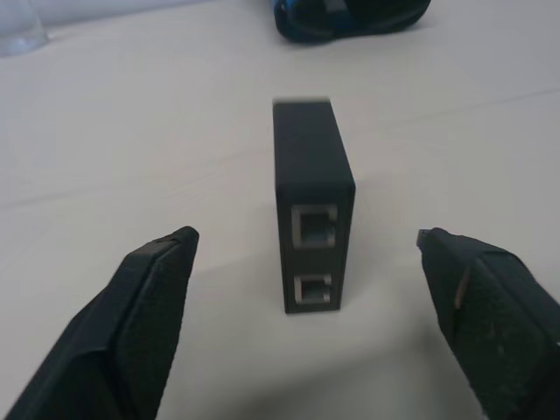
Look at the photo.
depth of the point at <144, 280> 6.8 centimeters
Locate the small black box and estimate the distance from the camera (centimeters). <311, 175>, 8.7 centimeters
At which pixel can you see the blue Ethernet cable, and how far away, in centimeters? I don't see the blue Ethernet cable anywhere in the frame.
